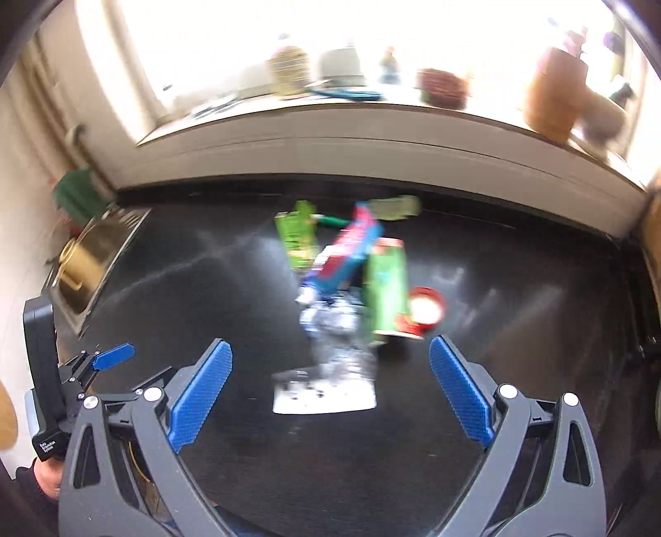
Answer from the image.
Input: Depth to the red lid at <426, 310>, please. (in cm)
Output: around 26.3 centimeters
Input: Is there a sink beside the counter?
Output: Yes, on the left.
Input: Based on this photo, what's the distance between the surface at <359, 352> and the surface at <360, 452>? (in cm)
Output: around 10.6 centimeters
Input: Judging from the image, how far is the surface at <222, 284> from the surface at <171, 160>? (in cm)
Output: around 32.3 centimeters
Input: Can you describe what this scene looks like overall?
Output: A two-fingered gripper with blue textured pads is held over a glossy black countertop with a small pile of colourful packages and clear plastic in the middle. Behind it, a bright window has pots and other small items along its sill, and a metal sink sits at the left.
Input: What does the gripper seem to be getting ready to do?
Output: Pick up or sort the piled items.
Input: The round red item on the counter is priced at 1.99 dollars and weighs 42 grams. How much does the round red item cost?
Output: 1.99 dollars
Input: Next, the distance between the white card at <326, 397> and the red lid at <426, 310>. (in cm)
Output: around 14.1 centimeters
